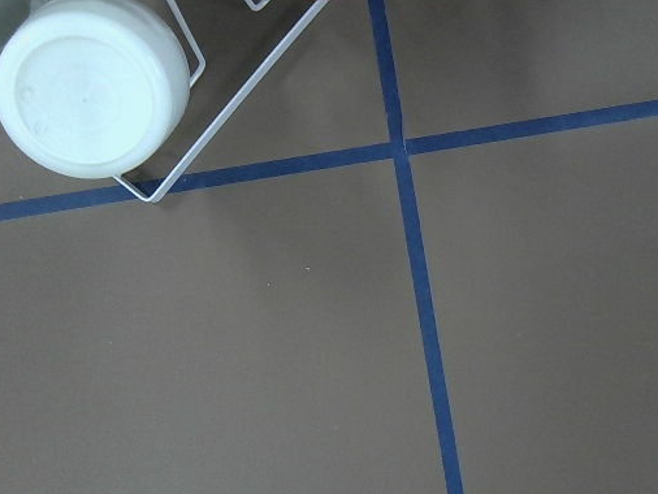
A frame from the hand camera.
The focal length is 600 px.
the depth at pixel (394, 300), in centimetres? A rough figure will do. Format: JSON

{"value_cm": 37}

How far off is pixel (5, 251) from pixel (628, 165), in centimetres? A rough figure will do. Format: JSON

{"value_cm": 38}

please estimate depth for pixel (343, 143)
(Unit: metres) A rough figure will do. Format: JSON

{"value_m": 0.37}

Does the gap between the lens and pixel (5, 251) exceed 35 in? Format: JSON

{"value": false}

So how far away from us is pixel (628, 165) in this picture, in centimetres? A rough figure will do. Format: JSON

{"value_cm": 36}

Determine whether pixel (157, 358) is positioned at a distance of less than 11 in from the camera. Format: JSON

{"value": false}

